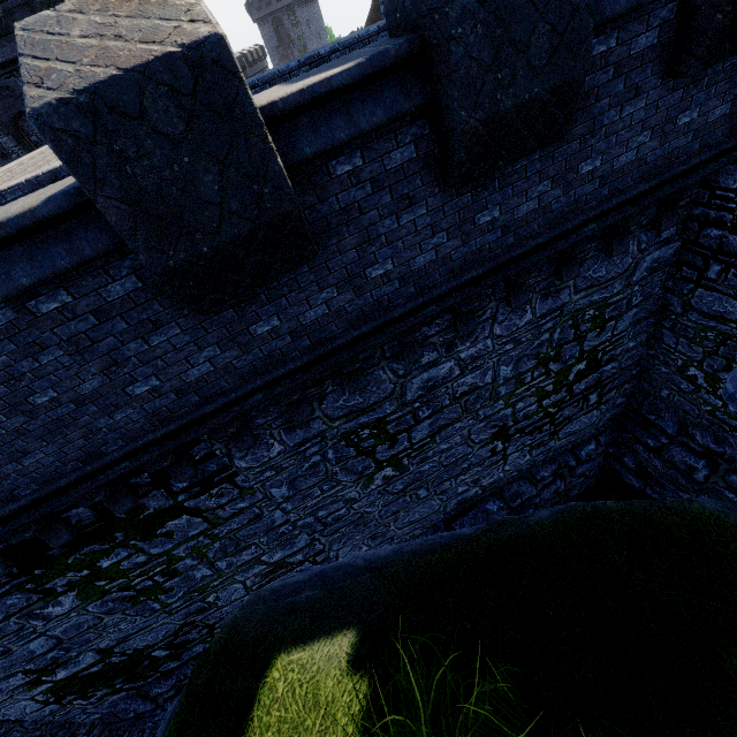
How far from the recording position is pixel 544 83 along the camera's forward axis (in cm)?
333

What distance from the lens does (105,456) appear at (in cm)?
451

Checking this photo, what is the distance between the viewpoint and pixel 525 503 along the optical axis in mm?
10844

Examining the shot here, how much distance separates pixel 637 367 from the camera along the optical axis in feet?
30.7

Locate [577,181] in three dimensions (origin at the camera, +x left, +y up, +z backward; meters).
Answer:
(-2.68, 2.40, -4.72)

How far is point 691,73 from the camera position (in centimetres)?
411

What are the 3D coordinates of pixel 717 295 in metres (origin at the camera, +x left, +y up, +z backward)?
(-6.52, 1.36, -6.88)

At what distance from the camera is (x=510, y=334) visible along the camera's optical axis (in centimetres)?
679

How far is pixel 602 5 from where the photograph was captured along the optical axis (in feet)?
11.7

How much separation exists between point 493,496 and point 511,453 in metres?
1.72

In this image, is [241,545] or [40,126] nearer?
[40,126]

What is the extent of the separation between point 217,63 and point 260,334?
2.51 m

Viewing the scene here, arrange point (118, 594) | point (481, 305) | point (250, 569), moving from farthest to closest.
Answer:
point (250, 569) > point (118, 594) > point (481, 305)

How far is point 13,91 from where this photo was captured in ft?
74.7

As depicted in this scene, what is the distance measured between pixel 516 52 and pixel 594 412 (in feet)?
30.4

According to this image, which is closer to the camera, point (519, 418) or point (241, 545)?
point (241, 545)

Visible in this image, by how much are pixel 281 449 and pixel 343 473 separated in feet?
5.35

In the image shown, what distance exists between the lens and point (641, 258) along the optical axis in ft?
22.6

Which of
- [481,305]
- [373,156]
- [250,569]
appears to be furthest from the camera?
[250,569]

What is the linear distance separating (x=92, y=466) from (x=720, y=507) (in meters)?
6.51

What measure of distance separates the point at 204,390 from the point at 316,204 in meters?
2.56

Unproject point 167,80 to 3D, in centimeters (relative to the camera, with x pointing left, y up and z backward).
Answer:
(132, 190, -242)

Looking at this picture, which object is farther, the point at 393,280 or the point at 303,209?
the point at 393,280
